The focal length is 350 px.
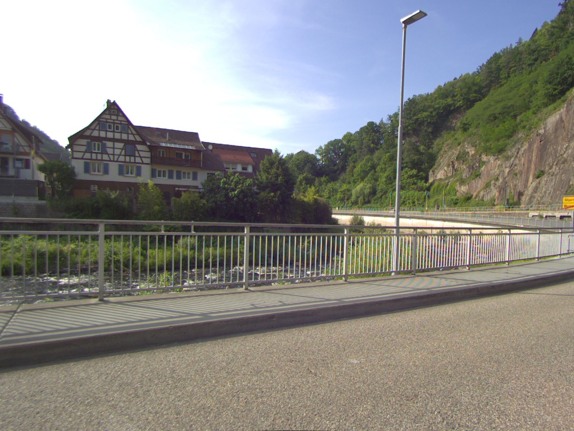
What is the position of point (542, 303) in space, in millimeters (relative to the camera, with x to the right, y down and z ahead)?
(4933, 1633, 6703)

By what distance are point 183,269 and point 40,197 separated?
42107 mm

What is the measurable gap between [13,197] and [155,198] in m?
14.2

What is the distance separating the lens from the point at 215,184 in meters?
47.1

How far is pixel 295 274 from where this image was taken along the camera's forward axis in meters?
7.18

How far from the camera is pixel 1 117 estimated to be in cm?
4316

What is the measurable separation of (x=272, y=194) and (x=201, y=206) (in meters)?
10.8

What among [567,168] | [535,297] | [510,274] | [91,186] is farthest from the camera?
[567,168]

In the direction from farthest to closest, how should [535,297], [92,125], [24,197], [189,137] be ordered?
[189,137]
[92,125]
[24,197]
[535,297]

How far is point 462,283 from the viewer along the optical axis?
781 centimetres

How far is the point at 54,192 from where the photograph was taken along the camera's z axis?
4219cm

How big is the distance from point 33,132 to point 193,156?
68.4 feet

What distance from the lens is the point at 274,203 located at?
50.8 metres

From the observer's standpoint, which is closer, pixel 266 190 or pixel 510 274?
pixel 510 274

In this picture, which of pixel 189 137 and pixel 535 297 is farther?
pixel 189 137

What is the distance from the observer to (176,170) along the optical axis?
5021 centimetres

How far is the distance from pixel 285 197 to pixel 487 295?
144 feet

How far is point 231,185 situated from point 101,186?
14.8m

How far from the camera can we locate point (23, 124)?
46.9 meters

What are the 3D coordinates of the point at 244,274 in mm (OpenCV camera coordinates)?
(-795, 1072, 6673)

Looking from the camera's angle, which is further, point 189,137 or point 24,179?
point 189,137

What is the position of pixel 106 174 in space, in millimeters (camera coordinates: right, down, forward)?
(-23057, -4990, 45579)

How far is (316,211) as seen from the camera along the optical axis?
60858 millimetres
